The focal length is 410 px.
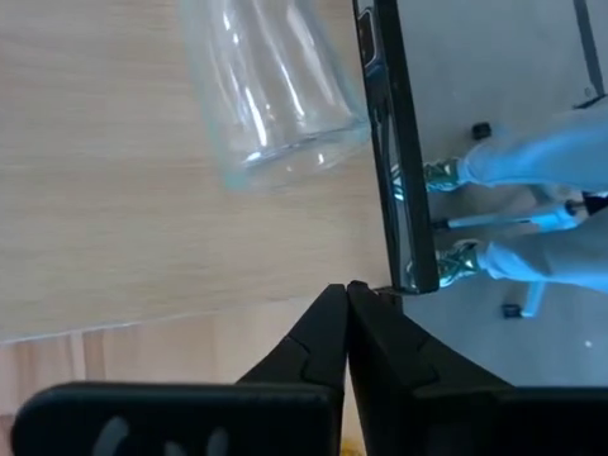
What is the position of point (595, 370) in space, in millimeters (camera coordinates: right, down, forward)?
(1075, 525, 1470)

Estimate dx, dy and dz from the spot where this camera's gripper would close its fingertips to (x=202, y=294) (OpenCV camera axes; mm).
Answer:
(-55, 8, 62)

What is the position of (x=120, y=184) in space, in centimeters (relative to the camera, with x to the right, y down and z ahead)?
(-7.4, -1.8, 16.6)

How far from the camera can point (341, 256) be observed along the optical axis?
7.51 inches

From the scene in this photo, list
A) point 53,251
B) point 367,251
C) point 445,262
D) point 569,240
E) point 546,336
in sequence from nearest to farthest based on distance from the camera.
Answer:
point 53,251 < point 367,251 < point 569,240 < point 445,262 < point 546,336

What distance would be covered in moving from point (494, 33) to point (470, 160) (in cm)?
62.0

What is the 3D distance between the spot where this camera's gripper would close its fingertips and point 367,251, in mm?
88

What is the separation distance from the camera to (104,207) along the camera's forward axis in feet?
0.536

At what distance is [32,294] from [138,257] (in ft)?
0.128

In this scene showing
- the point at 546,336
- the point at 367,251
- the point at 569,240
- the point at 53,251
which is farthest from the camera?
the point at 546,336

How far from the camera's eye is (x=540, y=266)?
101.0 centimetres

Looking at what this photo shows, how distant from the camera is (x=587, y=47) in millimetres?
1655

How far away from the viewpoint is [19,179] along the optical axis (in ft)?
0.511

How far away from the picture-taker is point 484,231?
1.324m

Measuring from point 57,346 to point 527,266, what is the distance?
3.465ft

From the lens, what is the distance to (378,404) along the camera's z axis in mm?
73

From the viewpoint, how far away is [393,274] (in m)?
0.191

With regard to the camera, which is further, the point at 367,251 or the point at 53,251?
the point at 367,251

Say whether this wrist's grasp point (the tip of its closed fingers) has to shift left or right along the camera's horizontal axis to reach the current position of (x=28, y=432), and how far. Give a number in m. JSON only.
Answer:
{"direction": "left", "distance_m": 0.036}

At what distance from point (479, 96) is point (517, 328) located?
0.825 metres

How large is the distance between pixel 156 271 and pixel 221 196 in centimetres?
4.1

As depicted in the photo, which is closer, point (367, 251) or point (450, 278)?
point (367, 251)

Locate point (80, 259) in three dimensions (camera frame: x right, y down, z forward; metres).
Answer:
(-0.086, 0.012, 0.159)

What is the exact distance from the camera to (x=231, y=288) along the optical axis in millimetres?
175

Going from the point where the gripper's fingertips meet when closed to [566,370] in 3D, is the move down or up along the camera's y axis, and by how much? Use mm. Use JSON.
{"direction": "down", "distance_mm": 488}

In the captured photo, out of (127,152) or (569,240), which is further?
(569,240)

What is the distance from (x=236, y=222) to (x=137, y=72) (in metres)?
0.075
